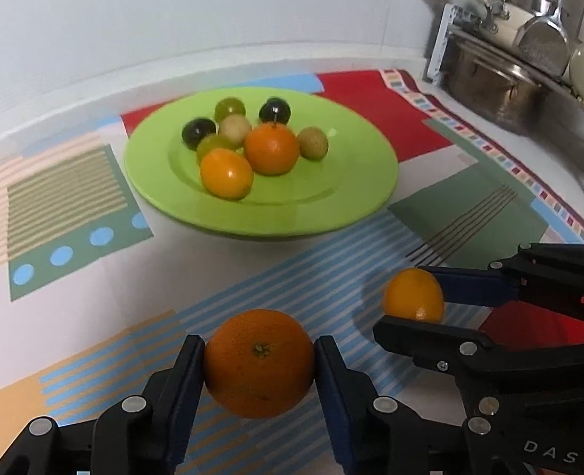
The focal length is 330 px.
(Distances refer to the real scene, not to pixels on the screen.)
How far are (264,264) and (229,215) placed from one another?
3.6cm

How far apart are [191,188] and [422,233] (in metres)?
0.166

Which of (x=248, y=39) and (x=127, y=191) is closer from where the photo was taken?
(x=127, y=191)

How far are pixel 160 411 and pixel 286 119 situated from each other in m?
0.264

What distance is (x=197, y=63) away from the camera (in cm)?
29.5

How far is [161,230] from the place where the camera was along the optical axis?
0.635ft

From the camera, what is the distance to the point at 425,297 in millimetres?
135

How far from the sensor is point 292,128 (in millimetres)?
292

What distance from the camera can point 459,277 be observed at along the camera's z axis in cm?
14.3

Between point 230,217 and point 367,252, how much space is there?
88 mm

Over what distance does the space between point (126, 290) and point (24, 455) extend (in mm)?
125

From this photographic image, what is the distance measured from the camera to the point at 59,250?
0.562ft

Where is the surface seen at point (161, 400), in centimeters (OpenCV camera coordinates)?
(-3.5, 4.5, 7.6)

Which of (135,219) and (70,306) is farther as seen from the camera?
(135,219)

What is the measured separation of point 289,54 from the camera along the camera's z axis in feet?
1.152

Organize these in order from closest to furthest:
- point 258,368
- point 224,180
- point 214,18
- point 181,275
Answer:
point 258,368
point 181,275
point 224,180
point 214,18

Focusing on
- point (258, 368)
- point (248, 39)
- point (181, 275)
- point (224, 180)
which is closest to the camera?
point (258, 368)

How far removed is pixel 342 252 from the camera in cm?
20.1

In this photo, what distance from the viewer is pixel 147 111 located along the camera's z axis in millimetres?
276

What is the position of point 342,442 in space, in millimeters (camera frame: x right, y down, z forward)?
(14, 53, 72)

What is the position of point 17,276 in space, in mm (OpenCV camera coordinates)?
(-176, 22, 152)

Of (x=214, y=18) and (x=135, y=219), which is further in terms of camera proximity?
(x=214, y=18)

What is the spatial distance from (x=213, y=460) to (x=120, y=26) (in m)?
0.337
